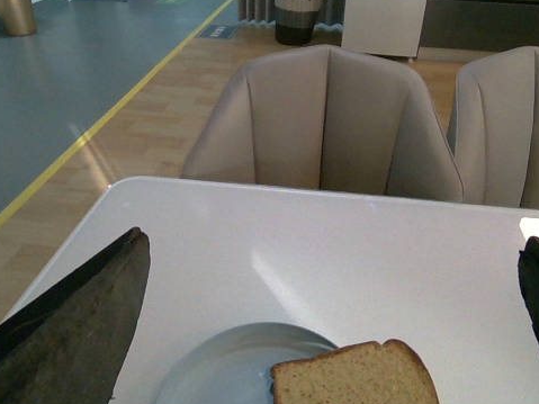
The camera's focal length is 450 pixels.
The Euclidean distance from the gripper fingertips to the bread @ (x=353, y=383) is 34.8 centimeters.
